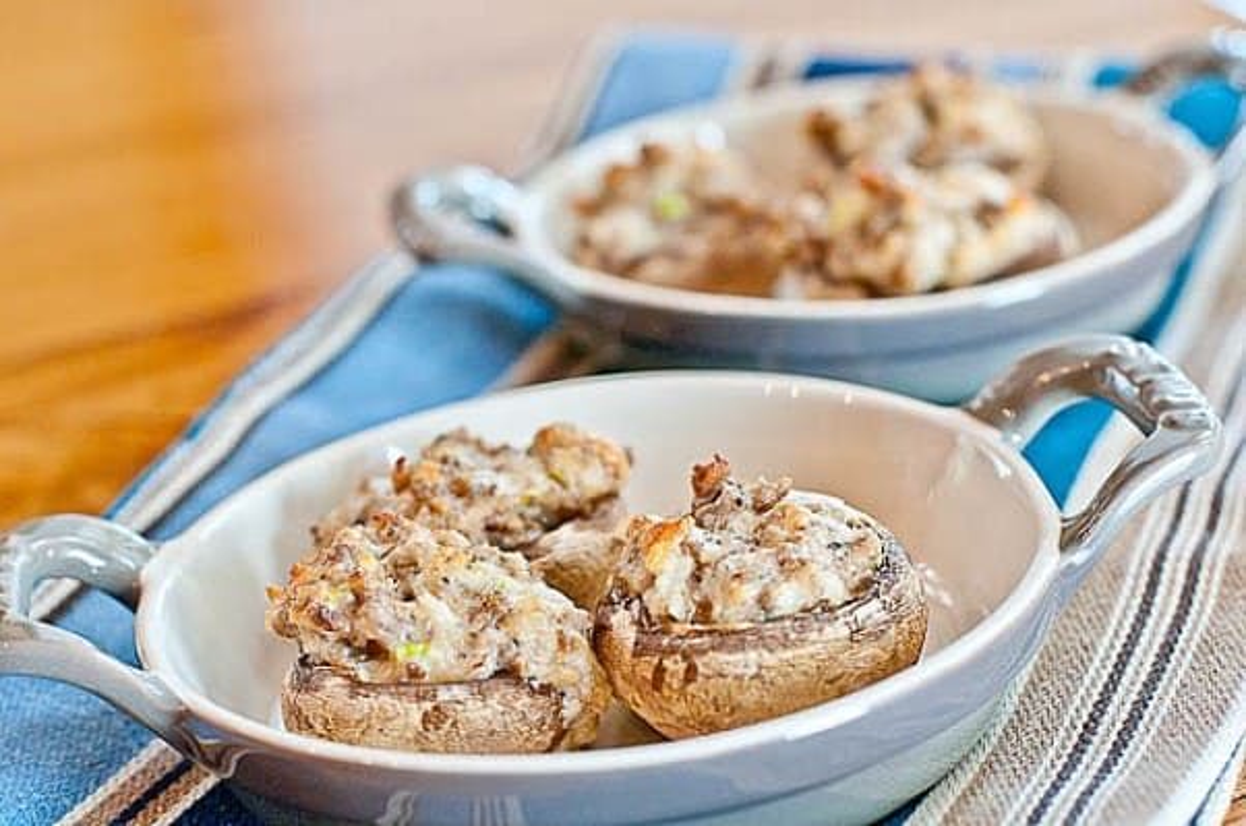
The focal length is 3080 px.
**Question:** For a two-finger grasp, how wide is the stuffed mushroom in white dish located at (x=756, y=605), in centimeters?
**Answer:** 5.2 centimeters

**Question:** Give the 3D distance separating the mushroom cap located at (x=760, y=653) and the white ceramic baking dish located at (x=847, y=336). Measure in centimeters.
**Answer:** 16.5 centimeters

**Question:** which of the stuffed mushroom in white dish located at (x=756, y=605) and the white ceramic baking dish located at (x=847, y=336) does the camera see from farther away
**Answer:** the white ceramic baking dish

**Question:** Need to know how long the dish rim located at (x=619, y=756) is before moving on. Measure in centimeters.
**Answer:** 13.9 centimeters

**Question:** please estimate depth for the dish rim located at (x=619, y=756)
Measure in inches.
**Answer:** 17.8 inches

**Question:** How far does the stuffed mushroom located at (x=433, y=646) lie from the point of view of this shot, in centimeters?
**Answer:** 48.3 centimeters

